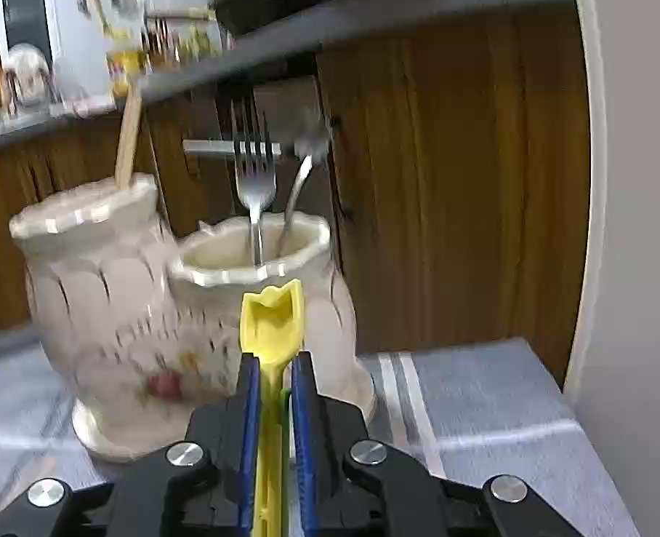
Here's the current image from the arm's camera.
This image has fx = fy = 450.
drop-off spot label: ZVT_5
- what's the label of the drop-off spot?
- the drop-off spot is labelled ZVT_5.
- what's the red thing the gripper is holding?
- it's actually yellow, a small scoop-like spoon
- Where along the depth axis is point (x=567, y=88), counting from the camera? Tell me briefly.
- Approximately 31.3 cm.
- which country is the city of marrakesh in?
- marrakesh is in morocco.
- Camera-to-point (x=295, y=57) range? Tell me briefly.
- About 63.0 cm from the camera.
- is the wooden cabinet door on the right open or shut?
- shut
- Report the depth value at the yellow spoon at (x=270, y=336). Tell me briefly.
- Around 13.1 cm.
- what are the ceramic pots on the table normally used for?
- holding kitchen utensils
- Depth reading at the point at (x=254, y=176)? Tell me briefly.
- Somewhere near 25.7 cm.
